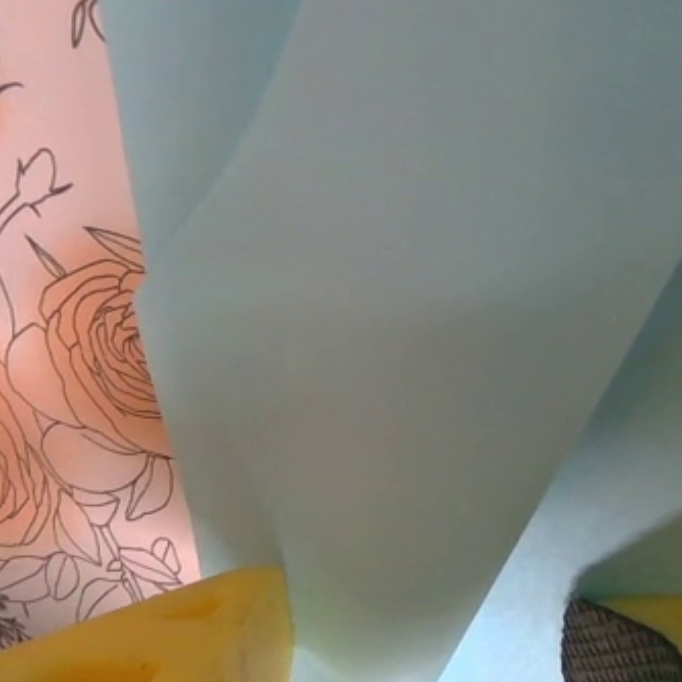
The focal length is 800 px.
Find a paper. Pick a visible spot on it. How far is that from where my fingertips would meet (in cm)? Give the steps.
Where the fingertips would meet: at (463, 597), depth ≈ 9.3 cm
Paper: at (562, 3), depth ≈ 6.1 cm
Ahead = object depth - fingertip depth = 6.1 - 9.3 = -3.2 cm
Right of the fingertips ≈ 0.7 cm
Down from the fingertips ≈ -5.8 cm
Total distance = √(ahead² + right² + down²) = √((-3.2)² + 0.7² + (-5.8)²) = 6.7 cm
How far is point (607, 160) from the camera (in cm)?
6.5
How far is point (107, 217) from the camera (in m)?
0.09
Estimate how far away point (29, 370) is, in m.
0.10
